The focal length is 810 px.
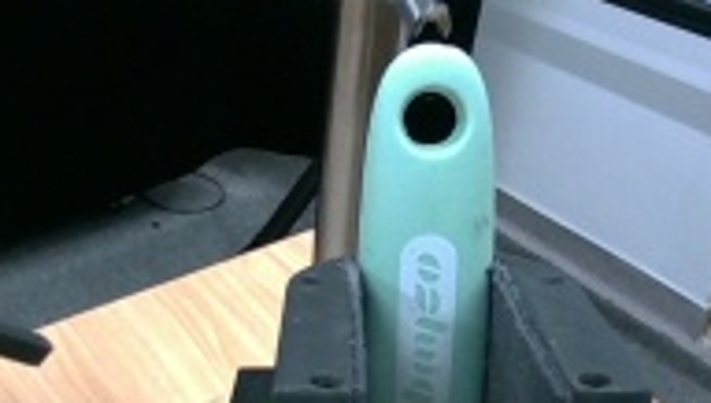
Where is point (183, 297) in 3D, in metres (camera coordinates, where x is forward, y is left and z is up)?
(0.693, 0.149, -0.084)

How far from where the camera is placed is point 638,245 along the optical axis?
1.711 metres

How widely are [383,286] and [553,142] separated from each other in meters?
1.773

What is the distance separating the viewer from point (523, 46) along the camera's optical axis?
180.4 centimetres

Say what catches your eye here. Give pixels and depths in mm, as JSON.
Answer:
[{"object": "handle", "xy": [424, 179], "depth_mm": 94}]

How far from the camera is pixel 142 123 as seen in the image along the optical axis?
1.767 meters

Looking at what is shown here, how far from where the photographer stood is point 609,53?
1.645 meters

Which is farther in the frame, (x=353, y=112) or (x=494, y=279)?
(x=353, y=112)

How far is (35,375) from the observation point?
23.56 inches

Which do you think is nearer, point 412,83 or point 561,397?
point 561,397

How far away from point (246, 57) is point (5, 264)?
69.2 cm

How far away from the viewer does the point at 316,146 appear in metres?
2.122

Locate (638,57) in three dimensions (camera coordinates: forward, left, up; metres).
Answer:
(1.596, -0.551, 0.278)

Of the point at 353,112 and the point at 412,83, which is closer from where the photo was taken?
the point at 412,83

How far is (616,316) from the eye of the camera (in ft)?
5.564

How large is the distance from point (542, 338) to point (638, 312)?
1.742m

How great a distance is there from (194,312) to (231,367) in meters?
0.076

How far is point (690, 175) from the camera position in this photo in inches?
62.13
